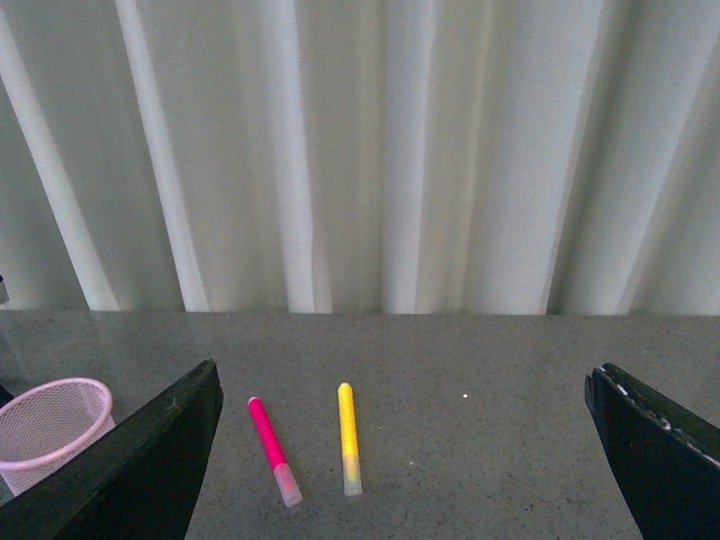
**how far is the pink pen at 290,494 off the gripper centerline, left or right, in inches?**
2.7 inches left

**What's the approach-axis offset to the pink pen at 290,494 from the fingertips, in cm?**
16.3 centimeters

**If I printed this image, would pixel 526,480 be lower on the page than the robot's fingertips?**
yes

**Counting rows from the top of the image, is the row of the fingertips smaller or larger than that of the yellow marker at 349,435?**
smaller

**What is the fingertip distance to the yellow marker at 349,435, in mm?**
358 millimeters

